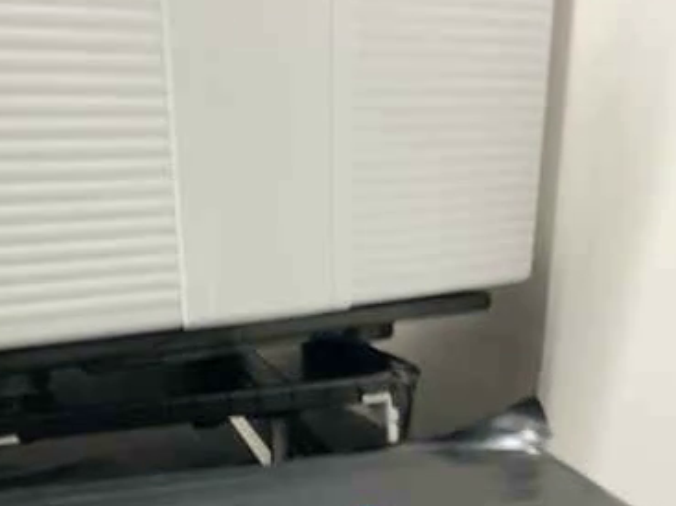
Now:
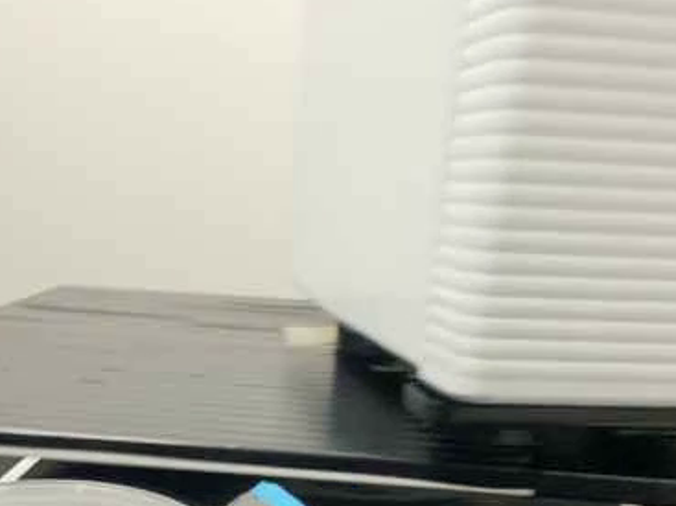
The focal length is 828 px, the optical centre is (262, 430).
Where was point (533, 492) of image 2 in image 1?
[19, 437]
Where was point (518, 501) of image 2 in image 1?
[13, 449]
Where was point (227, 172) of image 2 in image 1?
out of view
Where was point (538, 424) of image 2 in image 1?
out of view
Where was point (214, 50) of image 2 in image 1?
out of view
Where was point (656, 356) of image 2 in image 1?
[55, 294]
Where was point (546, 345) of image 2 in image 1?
out of view
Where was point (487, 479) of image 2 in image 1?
out of view
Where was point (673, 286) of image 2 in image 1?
[49, 227]
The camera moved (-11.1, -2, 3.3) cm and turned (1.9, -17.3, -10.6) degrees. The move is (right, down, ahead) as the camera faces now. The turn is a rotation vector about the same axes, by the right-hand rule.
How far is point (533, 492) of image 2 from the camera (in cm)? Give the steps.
Match in image 1: (19, 437)
Lens distortion: small
Corrected for the turn = (19, 437) rotated by (-1.9, 17.3, 10.6) degrees = (275, 443)
Parallax in x = 275 - 533 = -258 px
Pixels from centre = 275 - 262 = 13 px
Depth = (focal length · move right - pixels from centre · move ahead) / parallax = (828 · (-11.1) - 13 · 3.3) / (-258) = (-9190.8 - 42.9) / (-258) = -9233.7 / (-258) = 35.8 cm
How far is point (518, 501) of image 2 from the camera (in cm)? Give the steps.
Match in image 1: (13, 449)
Lens distortion: small
Corrected for the turn = (13, 449) rotated by (-1.9, 17.3, 10.6) degrees = (267, 454)
Parallax in x = 267 - 518 = -251 px
Pixels from centre = 267 - 262 = 5 px
Depth = (focal length · move right - pixels from centre · move ahead) / parallax = (828 · (-11.1) - 5 · 3.3) / (-251) = (-9190.8 - 16.5) / (-251) = -9207.3 / (-251) = 36.7 cm
